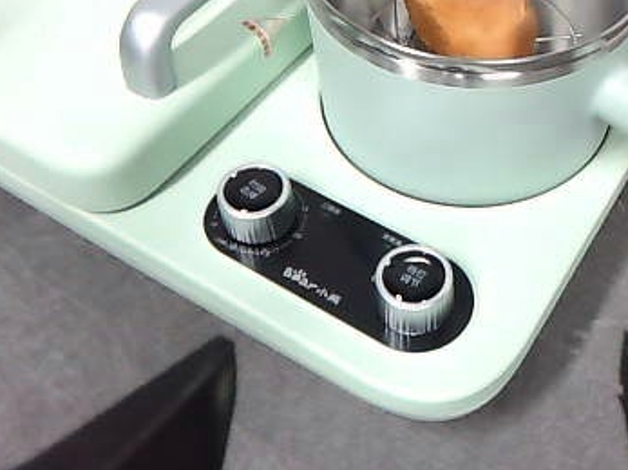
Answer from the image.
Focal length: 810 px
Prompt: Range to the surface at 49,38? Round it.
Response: 42cm

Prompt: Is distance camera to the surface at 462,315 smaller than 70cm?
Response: Yes

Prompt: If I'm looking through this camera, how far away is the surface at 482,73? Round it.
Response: 31cm

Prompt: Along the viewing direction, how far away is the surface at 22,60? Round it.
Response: 42cm

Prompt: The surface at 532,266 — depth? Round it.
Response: 36cm

